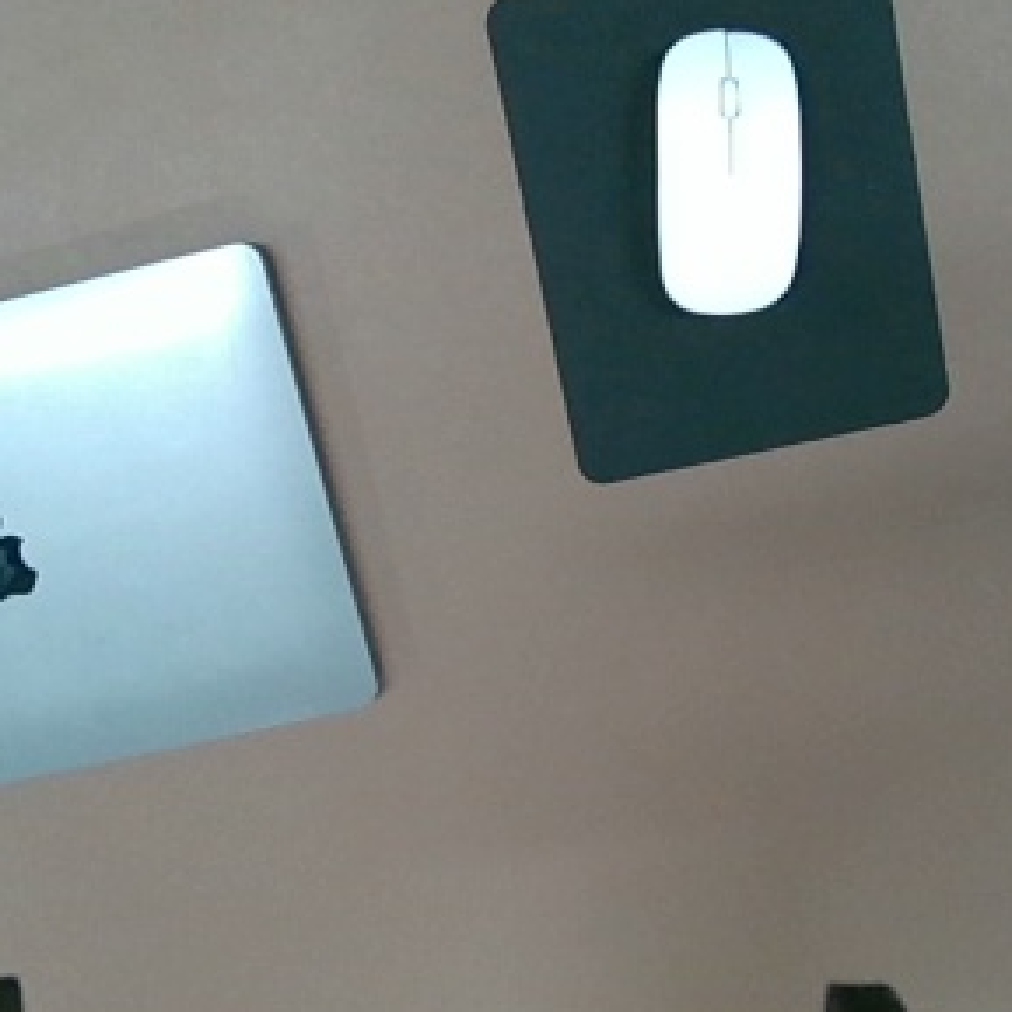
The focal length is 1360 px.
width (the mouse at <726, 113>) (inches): 2.3
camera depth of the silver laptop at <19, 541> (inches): 23.8
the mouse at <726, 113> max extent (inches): 4.4
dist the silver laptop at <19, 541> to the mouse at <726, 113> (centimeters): 35.5
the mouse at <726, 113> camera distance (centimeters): 53.8
